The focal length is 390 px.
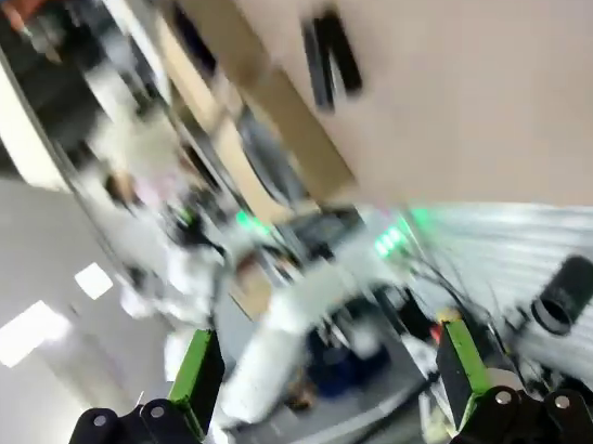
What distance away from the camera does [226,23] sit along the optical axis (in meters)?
0.631

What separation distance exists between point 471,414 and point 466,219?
2.276 feet

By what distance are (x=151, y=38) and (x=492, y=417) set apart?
1959mm

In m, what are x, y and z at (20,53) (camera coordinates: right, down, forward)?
(-3.678, -2.271, 3.998)

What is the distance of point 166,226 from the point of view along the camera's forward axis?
1.081 meters

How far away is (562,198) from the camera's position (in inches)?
12.21

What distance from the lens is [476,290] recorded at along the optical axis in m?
0.835

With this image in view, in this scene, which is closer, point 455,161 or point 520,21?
point 520,21

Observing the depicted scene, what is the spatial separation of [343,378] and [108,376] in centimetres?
197.9

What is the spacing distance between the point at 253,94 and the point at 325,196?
21.6 cm

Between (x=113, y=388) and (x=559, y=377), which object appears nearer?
(x=559, y=377)

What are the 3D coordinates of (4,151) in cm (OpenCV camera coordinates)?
(-401.2, -101.0, 433.4)

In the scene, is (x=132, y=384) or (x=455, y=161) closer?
(x=455, y=161)

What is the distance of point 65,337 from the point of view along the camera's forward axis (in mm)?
2718

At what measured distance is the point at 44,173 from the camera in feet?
15.303

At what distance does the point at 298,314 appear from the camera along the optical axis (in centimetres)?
89.1

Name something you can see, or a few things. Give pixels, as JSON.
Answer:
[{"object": "stapler", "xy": [330, 57]}]

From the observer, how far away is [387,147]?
0.539 meters
